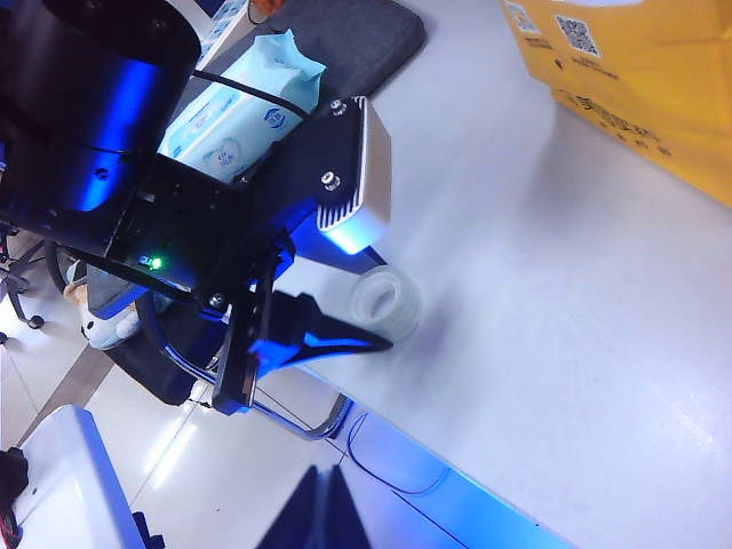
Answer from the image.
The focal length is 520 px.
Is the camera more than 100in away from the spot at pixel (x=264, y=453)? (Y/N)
N
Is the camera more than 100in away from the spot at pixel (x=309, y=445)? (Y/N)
N
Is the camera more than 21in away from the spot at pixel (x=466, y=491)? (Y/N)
Y
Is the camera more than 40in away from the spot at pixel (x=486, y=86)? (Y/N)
N
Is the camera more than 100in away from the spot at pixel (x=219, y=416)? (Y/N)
N
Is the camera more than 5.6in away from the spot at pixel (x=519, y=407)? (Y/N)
Y
